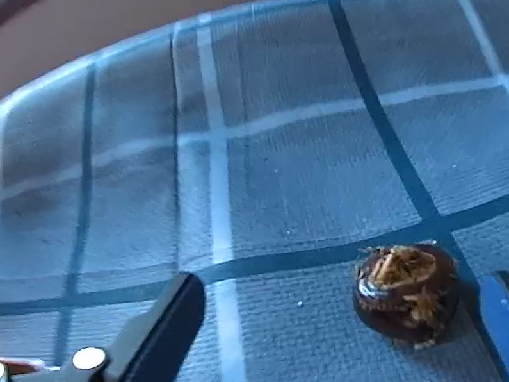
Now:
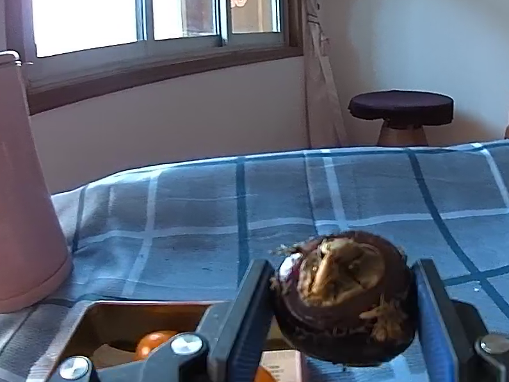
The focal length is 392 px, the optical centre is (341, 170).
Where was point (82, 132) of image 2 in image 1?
[16, 54]
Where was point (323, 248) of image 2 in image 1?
moved
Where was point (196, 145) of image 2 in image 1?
[149, 26]
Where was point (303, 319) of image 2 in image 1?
moved
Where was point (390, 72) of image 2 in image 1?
out of view
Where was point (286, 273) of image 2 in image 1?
moved
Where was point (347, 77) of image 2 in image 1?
out of view
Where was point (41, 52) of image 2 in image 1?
out of view
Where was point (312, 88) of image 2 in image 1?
out of view
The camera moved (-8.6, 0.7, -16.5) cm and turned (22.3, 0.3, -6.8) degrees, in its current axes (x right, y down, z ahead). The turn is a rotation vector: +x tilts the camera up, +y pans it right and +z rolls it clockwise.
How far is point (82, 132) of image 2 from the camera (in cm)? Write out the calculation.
Same point in image 1: (16, 54)
Lens distortion: too large to triangulate
Depth by eye: about 103.0 cm
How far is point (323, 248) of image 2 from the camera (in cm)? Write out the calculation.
Same point in image 1: it moved, so can't triangulate
Depth by eye: about 10.6 cm
